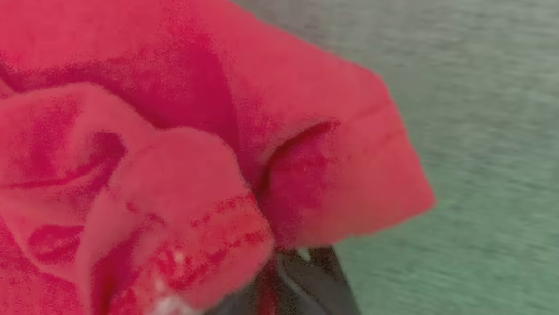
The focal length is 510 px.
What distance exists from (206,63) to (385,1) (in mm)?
38

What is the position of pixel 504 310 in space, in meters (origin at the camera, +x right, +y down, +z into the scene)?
(0.047, 0.031, 0.112)

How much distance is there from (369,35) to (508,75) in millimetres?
28

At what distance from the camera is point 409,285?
0.12 meters

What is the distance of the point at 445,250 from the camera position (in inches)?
4.39

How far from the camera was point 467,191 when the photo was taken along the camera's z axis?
0.354 feet

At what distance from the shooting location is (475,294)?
112 millimetres

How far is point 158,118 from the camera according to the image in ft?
0.36

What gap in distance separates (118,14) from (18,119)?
0.104 ft

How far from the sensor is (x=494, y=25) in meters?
0.10

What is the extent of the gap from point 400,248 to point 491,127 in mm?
31

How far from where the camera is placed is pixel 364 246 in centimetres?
11.5

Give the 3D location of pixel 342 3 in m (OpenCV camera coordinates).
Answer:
(0.013, -0.032, 0.104)

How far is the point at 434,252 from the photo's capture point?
11.2 centimetres

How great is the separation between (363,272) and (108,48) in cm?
7.4

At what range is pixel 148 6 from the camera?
103 mm

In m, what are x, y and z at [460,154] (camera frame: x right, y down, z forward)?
(0.037, -0.001, 0.106)
